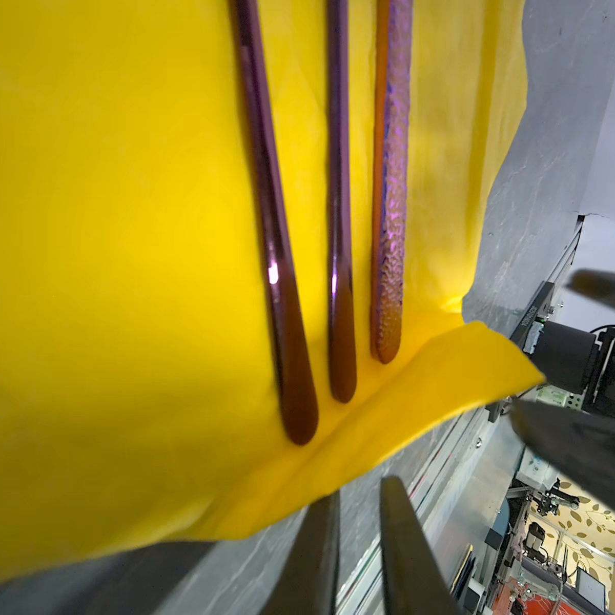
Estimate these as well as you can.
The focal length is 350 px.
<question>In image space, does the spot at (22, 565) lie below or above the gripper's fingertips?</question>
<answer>Below.</answer>
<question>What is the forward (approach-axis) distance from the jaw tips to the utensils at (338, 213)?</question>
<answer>2.6 cm.</answer>
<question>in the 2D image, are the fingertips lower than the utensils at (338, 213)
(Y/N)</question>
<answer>Y.</answer>
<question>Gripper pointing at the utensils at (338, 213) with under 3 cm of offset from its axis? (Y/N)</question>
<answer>N.</answer>
